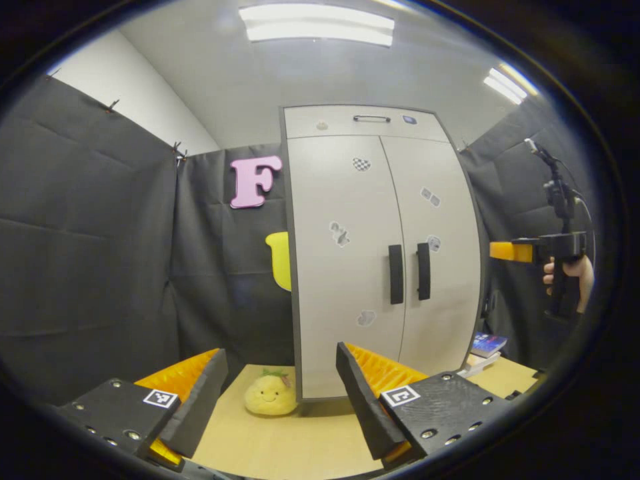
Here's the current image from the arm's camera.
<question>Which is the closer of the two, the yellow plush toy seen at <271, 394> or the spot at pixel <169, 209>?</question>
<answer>The yellow plush toy seen at <271, 394></answer>
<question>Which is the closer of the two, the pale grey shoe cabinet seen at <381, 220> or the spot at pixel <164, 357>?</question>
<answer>The pale grey shoe cabinet seen at <381, 220></answer>
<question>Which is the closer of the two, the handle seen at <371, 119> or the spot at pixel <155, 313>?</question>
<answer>The handle seen at <371, 119></answer>
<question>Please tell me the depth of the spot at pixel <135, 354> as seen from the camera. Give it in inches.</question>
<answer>17.5 in</answer>
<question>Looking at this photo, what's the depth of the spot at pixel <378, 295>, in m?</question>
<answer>0.443 m</answer>
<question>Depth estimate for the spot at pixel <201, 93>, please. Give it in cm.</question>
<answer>148.8 cm</answer>
